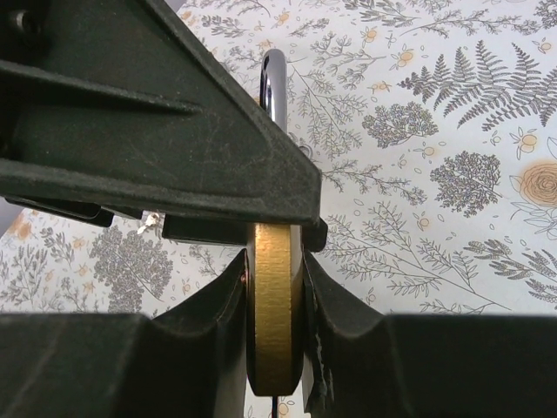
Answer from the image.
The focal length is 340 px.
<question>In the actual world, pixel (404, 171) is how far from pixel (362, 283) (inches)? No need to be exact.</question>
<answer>5 inches</answer>
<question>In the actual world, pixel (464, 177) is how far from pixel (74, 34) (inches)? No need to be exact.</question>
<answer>12 inches</answer>
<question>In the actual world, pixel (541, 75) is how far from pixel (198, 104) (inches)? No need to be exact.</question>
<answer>14 inches</answer>
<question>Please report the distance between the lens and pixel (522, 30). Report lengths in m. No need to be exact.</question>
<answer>0.33 metres</answer>
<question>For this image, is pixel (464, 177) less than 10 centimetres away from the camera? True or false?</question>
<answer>false</answer>
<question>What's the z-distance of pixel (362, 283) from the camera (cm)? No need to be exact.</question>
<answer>31 centimetres</answer>
